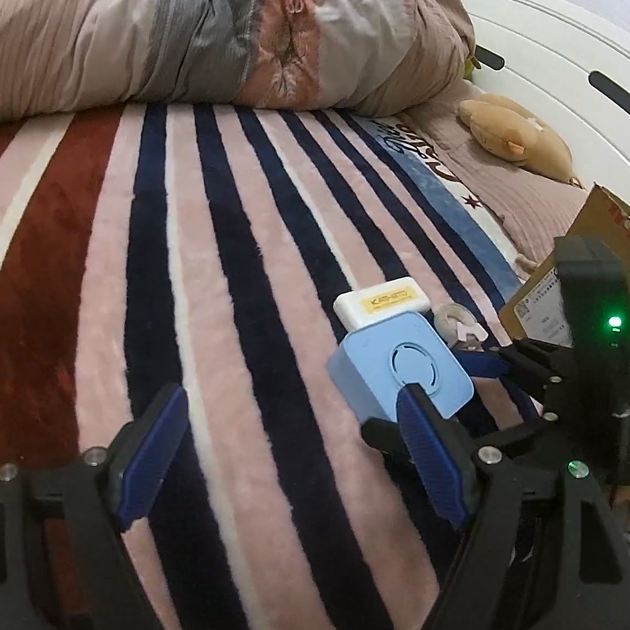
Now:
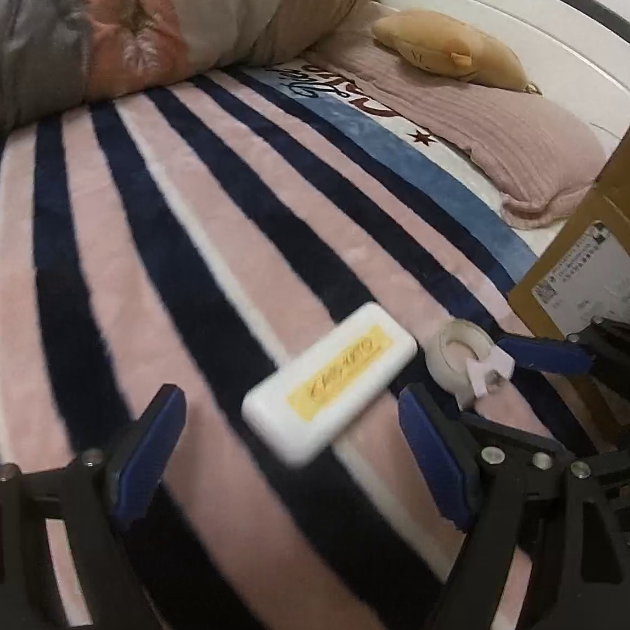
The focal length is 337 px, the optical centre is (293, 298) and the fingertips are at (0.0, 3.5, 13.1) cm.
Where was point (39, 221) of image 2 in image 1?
[207, 174]
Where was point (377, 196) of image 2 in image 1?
[428, 230]
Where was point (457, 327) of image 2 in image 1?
[455, 307]
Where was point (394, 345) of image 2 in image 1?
[417, 298]
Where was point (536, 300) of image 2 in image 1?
[515, 315]
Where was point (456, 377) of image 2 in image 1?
[449, 331]
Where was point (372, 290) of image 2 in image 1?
[410, 274]
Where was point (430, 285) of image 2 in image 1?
[447, 286]
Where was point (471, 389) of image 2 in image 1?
[456, 337]
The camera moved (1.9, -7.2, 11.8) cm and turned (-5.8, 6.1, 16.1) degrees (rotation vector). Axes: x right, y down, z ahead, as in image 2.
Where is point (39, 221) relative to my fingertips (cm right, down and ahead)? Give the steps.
Match in image 1: (207, 174)
Lens distortion: too large to triangulate
Depth by eye ~ 17.9 cm
Right of the camera ~ -17.5 cm
Down from the camera ~ -5.3 cm
From the fingertips = (right, down, depth) - fingertips = (-17.5, -5.3, 17.9) - (0.0, 3.5, 13.1) = (-17.5, -8.8, 4.8) cm
If I closed now, would that point be between the fingertips? no
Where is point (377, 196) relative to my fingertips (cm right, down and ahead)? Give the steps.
Match in image 1: (428, 230)
Lens distortion: too large to triangulate
Depth by eye ~ 25.0 cm
Right of the camera ~ 6.6 cm
Down from the camera ~ -8.0 cm
From the fingertips = (right, down, depth) - fingertips = (6.6, -8.0, 25.0) - (0.0, 3.5, 13.1) = (6.6, -11.5, 11.9) cm
If I closed now, would that point be between the fingertips? no
